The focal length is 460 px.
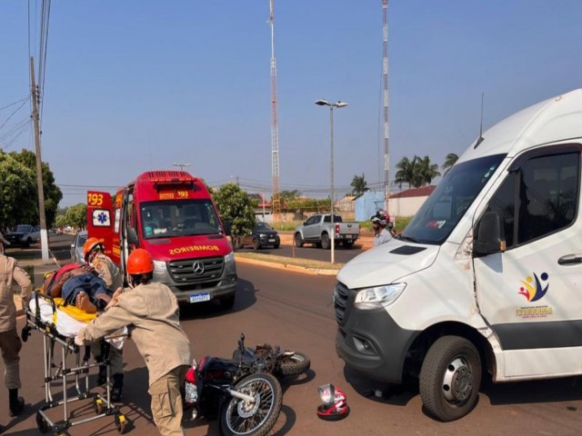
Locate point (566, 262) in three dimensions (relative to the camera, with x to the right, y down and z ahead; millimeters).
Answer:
(2572, 419, 4312)

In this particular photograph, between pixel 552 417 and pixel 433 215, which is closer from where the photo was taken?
pixel 552 417

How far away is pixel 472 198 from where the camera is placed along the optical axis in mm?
4480

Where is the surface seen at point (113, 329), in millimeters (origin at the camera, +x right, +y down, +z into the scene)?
(-1417, 888, 3689)

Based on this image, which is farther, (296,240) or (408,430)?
(296,240)

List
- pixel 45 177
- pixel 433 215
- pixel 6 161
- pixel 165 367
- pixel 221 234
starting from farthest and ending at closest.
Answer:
pixel 45 177, pixel 6 161, pixel 221 234, pixel 433 215, pixel 165 367

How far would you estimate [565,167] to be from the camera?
14.7 ft

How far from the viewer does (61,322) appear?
4.11 meters

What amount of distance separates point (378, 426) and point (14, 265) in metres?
4.06

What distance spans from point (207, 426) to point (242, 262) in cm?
1541

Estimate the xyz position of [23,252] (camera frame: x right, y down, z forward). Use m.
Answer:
(-18.66, 2.38, 32.25)

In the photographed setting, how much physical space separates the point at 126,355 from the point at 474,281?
5141 millimetres

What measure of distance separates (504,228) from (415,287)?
3.43 ft

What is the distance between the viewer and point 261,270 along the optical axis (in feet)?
55.2

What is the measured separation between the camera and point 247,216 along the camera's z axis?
1077 inches

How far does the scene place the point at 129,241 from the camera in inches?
368

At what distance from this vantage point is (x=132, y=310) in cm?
367

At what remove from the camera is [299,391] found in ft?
17.0

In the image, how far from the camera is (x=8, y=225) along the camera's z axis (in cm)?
2658

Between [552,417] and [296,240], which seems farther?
[296,240]

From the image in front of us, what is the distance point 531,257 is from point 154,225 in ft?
23.7

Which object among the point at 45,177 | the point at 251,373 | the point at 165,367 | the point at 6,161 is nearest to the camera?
the point at 165,367

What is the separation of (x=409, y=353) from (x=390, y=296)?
688 mm
